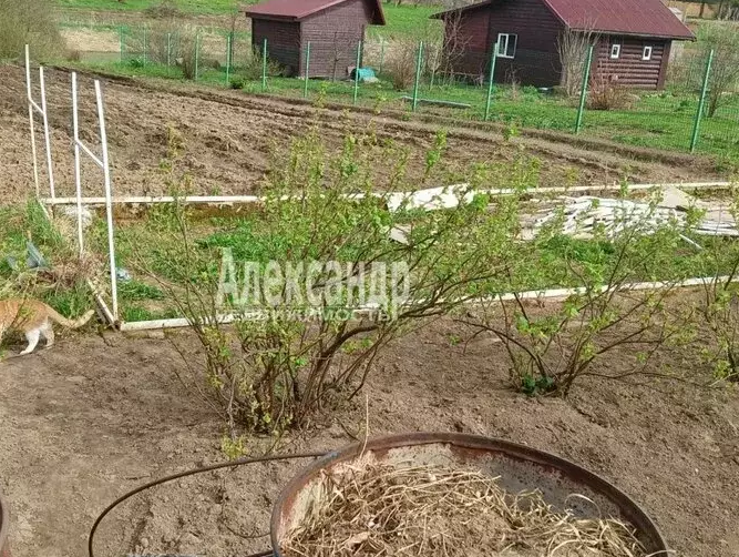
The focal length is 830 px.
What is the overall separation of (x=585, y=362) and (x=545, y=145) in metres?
11.0

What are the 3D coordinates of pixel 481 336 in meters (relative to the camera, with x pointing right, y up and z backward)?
(0.76, -0.40, -5.72)

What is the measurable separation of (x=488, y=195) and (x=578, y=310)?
4.47 feet

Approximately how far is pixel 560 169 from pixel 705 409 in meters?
8.13

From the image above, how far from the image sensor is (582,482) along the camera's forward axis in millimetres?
2314

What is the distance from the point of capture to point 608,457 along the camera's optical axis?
4236mm

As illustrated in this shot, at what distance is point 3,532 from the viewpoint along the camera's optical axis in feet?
5.73

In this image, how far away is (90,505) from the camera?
356cm

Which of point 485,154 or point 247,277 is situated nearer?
point 247,277

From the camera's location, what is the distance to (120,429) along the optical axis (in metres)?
4.21

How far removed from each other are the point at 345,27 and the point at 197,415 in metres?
24.3

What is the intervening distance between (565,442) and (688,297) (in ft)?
9.55

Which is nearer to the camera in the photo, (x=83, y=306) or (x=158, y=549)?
(x=158, y=549)

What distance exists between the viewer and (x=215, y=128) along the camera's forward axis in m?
14.2

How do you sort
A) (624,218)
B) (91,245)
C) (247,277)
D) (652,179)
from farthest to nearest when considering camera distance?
(652,179)
(91,245)
(624,218)
(247,277)

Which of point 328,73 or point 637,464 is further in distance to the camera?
point 328,73

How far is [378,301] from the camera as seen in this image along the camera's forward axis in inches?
149

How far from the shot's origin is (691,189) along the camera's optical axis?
35.8 feet

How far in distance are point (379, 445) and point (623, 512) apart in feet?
2.18

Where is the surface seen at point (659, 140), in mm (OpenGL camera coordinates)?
(5734, 2735, -16944)

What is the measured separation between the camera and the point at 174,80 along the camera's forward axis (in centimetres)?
2239

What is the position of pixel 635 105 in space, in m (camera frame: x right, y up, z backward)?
(7.04, 4.58, -22.67)

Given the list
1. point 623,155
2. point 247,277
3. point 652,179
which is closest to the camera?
point 247,277
